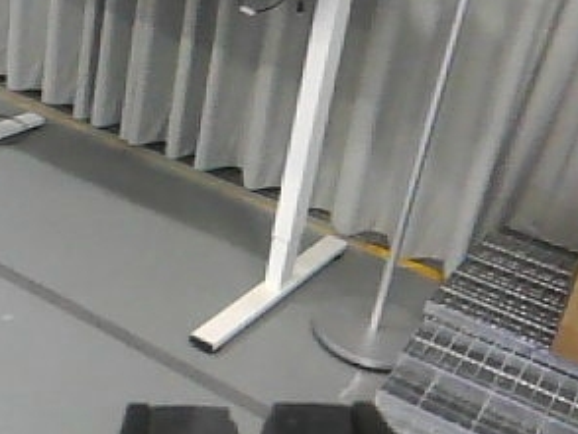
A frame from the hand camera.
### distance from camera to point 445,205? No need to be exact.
2.4 m

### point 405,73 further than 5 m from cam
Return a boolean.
False

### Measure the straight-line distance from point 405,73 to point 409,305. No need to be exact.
0.6 m

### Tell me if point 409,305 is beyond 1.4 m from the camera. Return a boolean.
True

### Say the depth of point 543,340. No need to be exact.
1.9 m

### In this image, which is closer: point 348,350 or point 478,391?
Point 478,391

